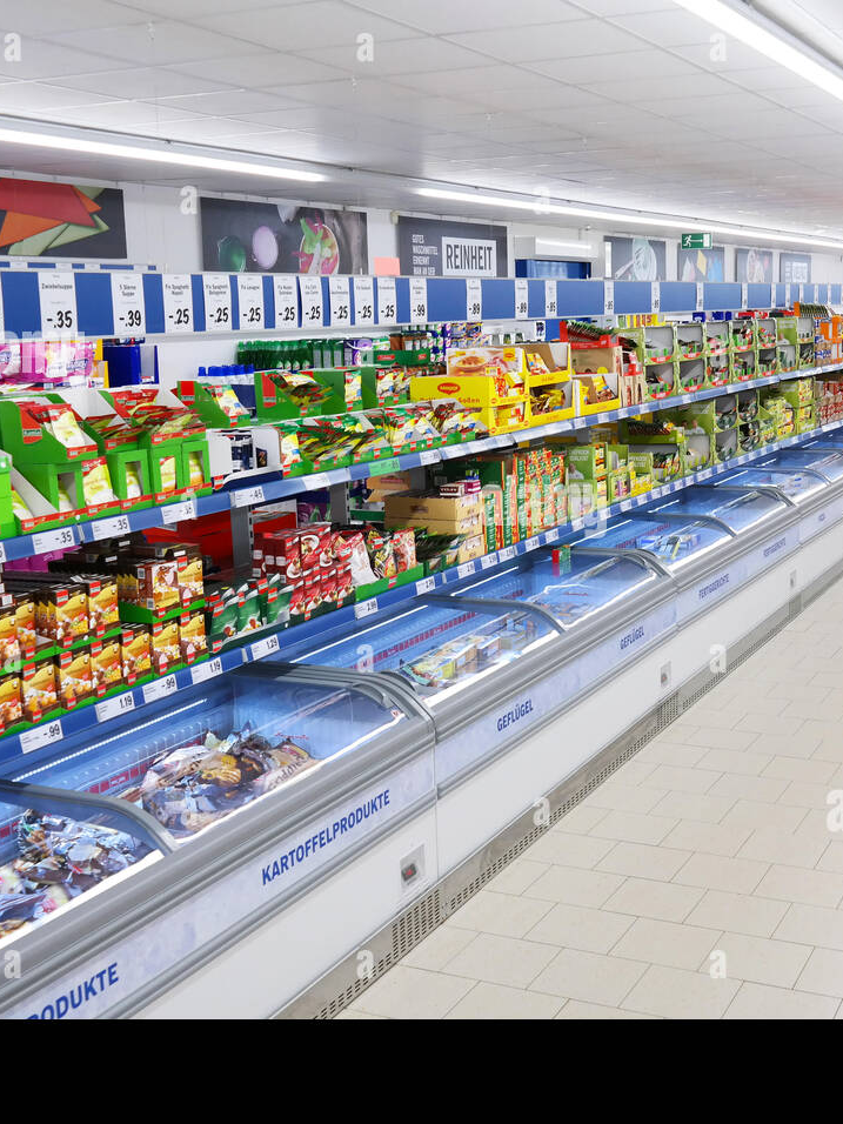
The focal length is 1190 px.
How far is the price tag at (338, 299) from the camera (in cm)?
431.8
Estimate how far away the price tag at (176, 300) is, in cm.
354.3
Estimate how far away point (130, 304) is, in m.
3.391
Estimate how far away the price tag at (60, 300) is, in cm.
316.8
